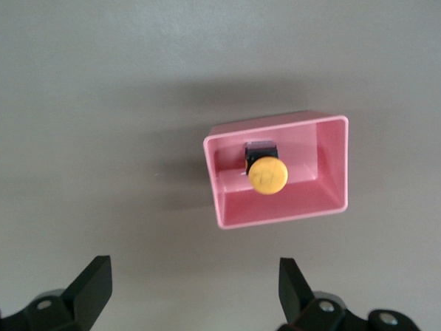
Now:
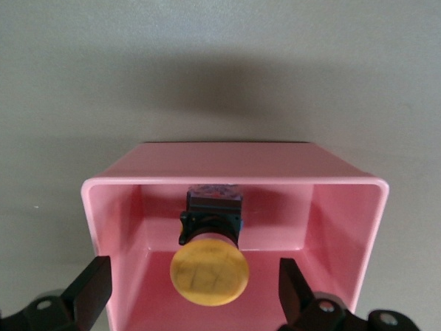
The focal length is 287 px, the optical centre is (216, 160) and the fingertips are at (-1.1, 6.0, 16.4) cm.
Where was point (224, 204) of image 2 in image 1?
[267, 149]
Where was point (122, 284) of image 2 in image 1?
[219, 201]
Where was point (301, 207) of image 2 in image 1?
[311, 151]
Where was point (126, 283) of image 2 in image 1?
[220, 203]
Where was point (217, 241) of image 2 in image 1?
[269, 157]
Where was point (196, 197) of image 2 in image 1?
[250, 148]
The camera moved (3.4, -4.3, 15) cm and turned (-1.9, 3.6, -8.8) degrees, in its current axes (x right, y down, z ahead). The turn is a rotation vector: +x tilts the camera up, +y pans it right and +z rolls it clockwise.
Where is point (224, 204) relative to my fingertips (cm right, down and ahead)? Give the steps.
Match in image 1: (267, 149)
Lens distortion: small
With the camera's turn undone = (267, 149) rotated by (1.9, -3.6, 8.8) degrees = (250, 146)
Parallax in y = 146 - 204 = -58 px
Pixels from centre = 146 - 160 = -14 px
Depth = (focal length * move down - pixels from centre * move ahead) / parallax = (287 * (-4.3) - (-14) * 15) / (-58) = (-1234.1 - (-210)) / (-58) = -1024.1 / (-58) = 17.7 cm
Right of the camera = (x - centre x) * depth / focal length = (224 - 216) * 17.7 / 287 = 0.5 cm
Down from the camera = (y - centre y) * depth / focal length = (204 - 160) * 17.7 / 287 = 2.7 cm
Offset = (right, down, depth) - fingertips = (0.5, 2.7, 17.7) - (-1.1, 6.0, 16.4) = (1.6, -3.3, 1.3) cm
Would closing now pinch that exact spot? no
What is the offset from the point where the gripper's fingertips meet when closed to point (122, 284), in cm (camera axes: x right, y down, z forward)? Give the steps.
Match in image 1: (219, 201)
Lens distortion: small
With the camera's turn undone = (219, 201) rotated by (1.9, -3.6, 8.8) degrees = (195, 190)
Parallax in y = 190 - 284 = -94 px
Pixels from centre = 190 - 160 = 30 px
Depth = (focal length * move down - pixels from centre * move ahead) / parallax = (287 * (-4.3) - 30 * 15) / (-94) = (-1234.1 - 450) / (-94) = -1684.1 / (-94) = 17.9 cm
Right of the camera: about -6.0 cm
Down from the camera: about 7.8 cm
Offset = (right, down, depth) - fingertips = (-6.0, 7.8, 17.9) - (-1.1, 6.0, 16.4) = (-4.9, 1.8, 1.5) cm
Would closing now pinch that exact spot? no
